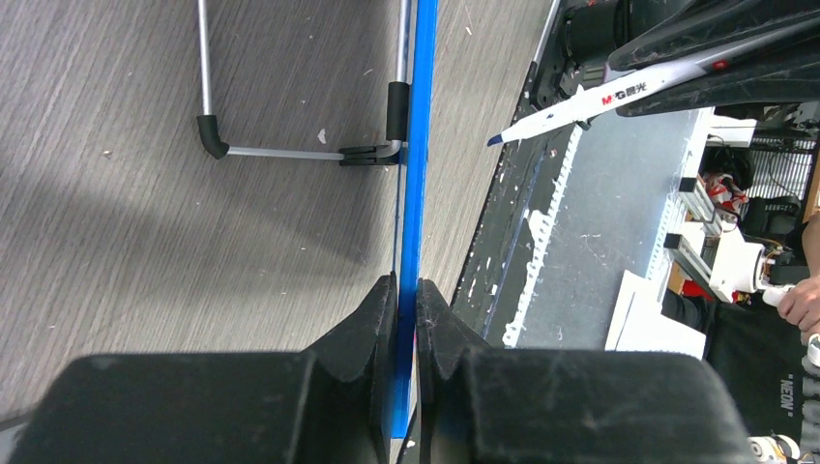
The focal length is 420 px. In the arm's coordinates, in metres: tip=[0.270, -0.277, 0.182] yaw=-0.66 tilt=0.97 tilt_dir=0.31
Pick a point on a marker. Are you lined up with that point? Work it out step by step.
Marker: at (619, 92)
Going straight down, the gripper lands at: (246, 238)
Gap right in the image ≈ 0.066 m
Gap up in the image ≈ 0.069 m
Image right, in the arm's axes = (cos(yaw), sin(yaw)) = (cos(-0.66), sin(-0.66)) = (0.790, -0.613)
Image up, in the arm's axes = (-sin(yaw), cos(yaw)) = (0.613, 0.790)
Move = gap right · image right + gap up · image up = 0.066 · (0.790, -0.613) + 0.069 · (0.613, 0.790) = (0.094, 0.014) m
New position = tip + move = (0.270, -0.277) + (0.094, 0.014) = (0.364, -0.263) m
Distance to move = √(0.094² + 0.014²) = 0.095 m
Lined up (within 0.02 m)? 0.095 ≥ 0.02, so no
